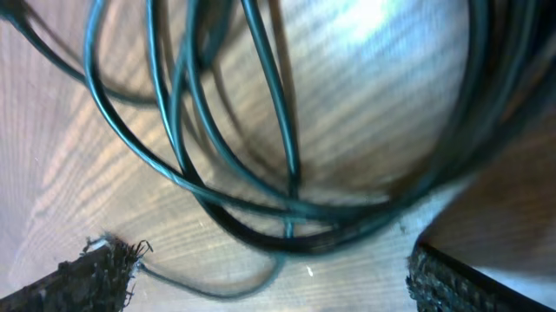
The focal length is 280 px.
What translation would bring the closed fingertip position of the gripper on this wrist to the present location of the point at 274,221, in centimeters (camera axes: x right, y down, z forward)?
(0.0, -0.6, 2.7)

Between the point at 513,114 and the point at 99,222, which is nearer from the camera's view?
the point at 513,114

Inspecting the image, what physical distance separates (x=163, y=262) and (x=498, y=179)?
0.198 m

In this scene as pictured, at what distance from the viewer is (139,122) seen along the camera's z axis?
0.437ft

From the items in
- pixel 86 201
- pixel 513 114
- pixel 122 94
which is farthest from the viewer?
pixel 86 201

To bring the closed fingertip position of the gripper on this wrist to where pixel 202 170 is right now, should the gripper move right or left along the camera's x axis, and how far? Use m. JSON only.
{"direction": "left", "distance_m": 0.033}

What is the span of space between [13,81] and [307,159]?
196 mm

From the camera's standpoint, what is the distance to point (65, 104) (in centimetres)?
15.7

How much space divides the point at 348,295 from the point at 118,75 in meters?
0.141

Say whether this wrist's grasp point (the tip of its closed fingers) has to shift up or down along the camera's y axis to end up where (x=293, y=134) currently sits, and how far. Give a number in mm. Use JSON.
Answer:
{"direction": "up", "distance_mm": 42}

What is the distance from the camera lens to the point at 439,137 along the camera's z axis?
0.245ft

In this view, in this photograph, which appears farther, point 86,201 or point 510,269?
point 86,201

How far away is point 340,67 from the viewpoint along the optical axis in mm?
78

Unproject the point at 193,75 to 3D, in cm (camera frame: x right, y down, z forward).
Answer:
(-2.9, -2.7, 9.8)

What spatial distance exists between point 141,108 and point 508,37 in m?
0.130

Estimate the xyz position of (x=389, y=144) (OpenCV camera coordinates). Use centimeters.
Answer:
(3.3, -0.3, 8.2)

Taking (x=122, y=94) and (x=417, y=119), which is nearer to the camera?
(x=417, y=119)

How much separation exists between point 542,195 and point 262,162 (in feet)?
0.268

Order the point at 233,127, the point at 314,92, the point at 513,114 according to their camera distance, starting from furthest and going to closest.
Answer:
the point at 233,127
the point at 314,92
the point at 513,114

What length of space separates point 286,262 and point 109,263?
0.076 m

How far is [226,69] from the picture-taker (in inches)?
3.79

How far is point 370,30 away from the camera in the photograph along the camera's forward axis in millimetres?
71

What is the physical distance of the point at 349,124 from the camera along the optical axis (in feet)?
0.279

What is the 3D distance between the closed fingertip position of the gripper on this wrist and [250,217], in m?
0.035

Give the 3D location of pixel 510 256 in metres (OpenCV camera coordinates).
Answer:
(0.068, 0.030, 0.081)

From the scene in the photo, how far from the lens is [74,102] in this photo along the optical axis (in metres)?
0.152

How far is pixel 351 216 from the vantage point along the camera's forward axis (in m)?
0.097
